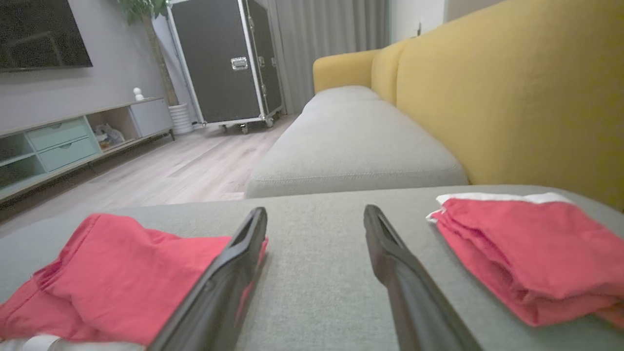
How far into the scene is pixel 145,130, counting from the camera?

2.39 m

Depth of pixel 391,30 minus depth of pixel 551,238?

2.67 m

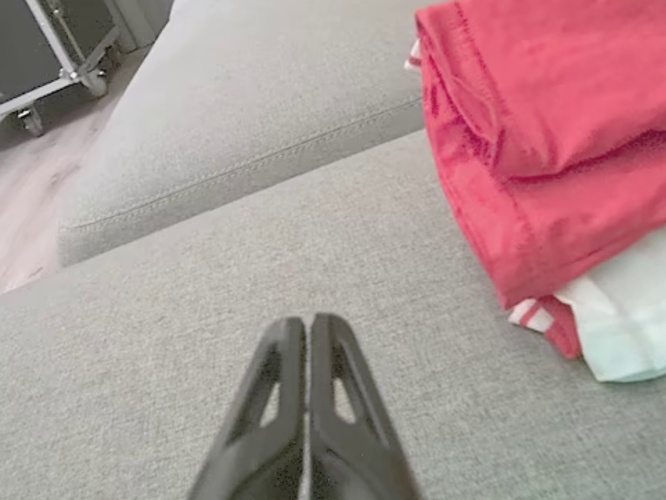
How far into the scene is pixel 75,132, counting from the camera?

2.46 m

Depth of pixel 226,312 minus depth of pixel 427,345?

0.06 m

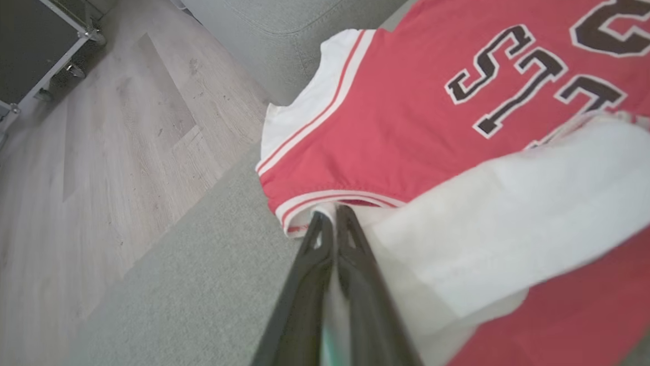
How far into the scene is pixel 76,222, counting from the camera?

1.06 m

Depth of pixel 124,128 minus depth of pixel 374,184?

1.07 m

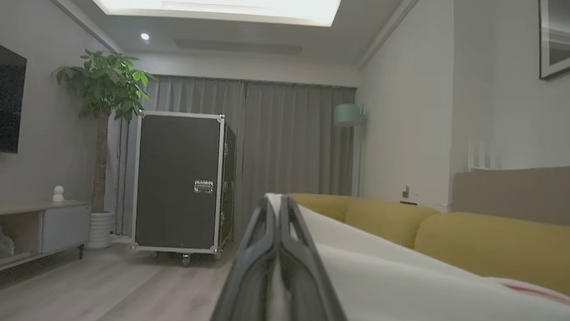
How far into the scene is pixel 507,100, counting from the camera?

1.61 m

Depth of pixel 391,125 minus depth of pixel 569,179?

1.55 m

